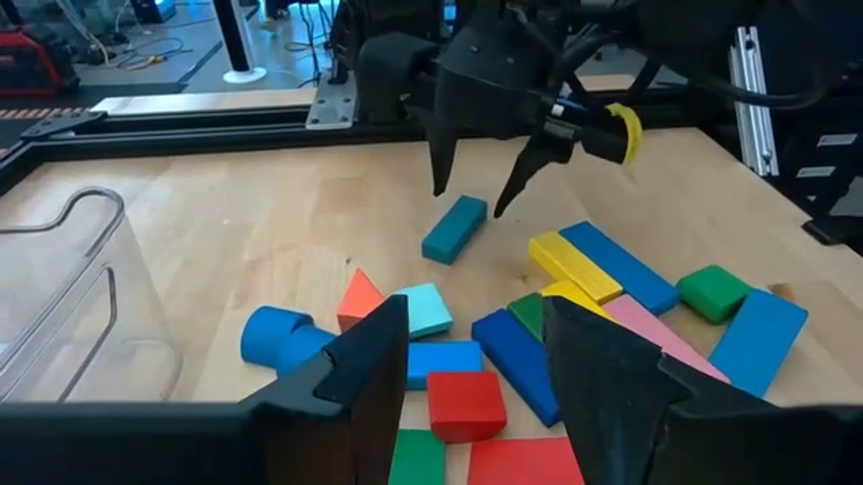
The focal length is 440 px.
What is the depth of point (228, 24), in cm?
303.0
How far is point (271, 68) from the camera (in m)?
3.196
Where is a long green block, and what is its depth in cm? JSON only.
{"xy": [426, 460], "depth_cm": 20.2}
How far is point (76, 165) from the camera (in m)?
0.448
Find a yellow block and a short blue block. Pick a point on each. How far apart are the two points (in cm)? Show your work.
Yellow block: pixel (561, 260), depth ≈ 30.2 cm
Short blue block: pixel (448, 237), depth ≈ 32.6 cm
Offset across the image ≈ 7.9 cm
Depth offset = 32.6 - 30.2 = 2.4 cm
Distance = √(offset across the image² + depth offset²) = √(7.9² + 2.4²) = 8.3 cm
